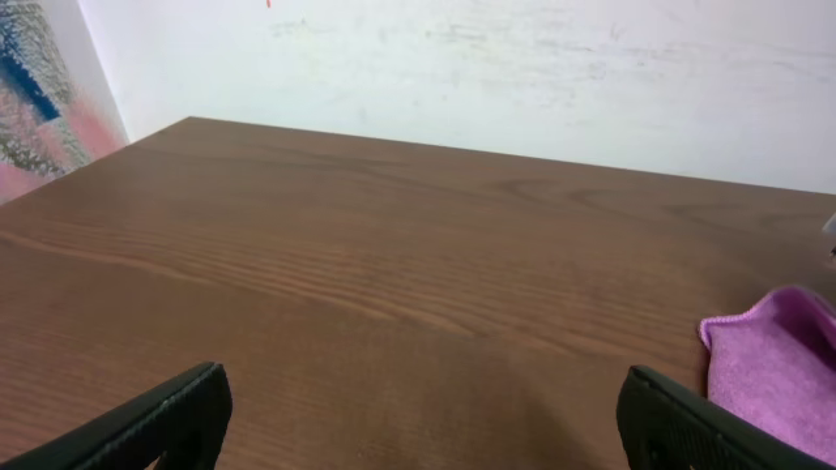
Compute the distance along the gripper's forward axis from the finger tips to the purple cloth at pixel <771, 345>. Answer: approx. 17.9cm
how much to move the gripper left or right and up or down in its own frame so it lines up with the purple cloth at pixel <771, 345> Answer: right 26.6cm / down 14.2cm
